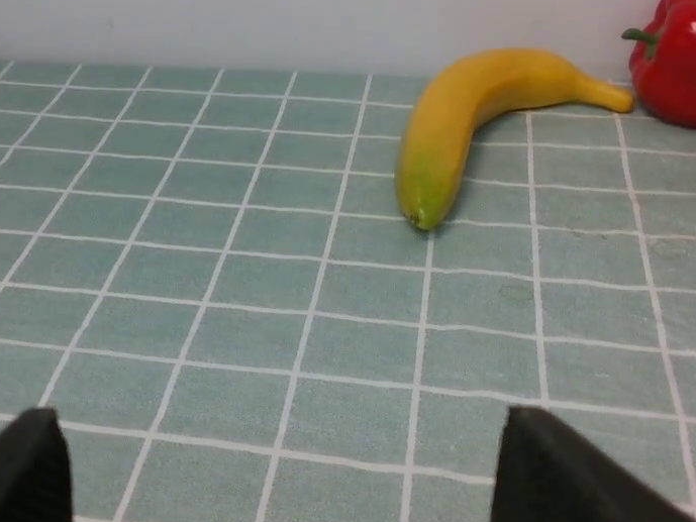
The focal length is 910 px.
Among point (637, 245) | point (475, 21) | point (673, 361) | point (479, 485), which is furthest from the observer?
point (475, 21)

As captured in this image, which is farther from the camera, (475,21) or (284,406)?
(475,21)

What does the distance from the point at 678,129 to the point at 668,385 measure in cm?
19.5

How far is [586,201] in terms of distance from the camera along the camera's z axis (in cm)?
44.4

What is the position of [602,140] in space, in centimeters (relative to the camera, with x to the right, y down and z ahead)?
(13.1, -6.3, 48.8)

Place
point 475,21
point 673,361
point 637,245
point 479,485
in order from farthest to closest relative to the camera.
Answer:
point 475,21 → point 637,245 → point 673,361 → point 479,485

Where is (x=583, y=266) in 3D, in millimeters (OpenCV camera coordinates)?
(100, 2, 404)

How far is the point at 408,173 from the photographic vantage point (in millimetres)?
418

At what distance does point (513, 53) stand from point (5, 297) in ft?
0.955

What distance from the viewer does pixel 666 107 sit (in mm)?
494

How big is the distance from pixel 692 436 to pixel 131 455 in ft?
0.636

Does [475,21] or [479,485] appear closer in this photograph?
[479,485]

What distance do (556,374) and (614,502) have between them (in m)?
0.264

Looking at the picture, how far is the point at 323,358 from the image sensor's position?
0.353 meters

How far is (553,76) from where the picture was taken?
1.639 feet

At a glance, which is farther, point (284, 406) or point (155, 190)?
point (155, 190)

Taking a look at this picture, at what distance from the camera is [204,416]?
32.9cm

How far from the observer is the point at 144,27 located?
54.0 cm

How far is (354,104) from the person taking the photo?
516 mm

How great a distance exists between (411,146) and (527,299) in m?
0.092

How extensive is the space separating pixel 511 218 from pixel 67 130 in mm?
242

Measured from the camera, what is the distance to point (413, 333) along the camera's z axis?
14.41 inches

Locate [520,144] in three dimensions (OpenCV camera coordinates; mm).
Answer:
(89, -60, 483)
